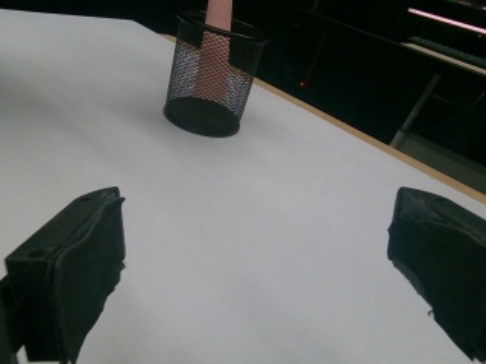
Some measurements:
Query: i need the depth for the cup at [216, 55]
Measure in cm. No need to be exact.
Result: 29 cm
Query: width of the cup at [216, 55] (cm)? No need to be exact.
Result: 8 cm
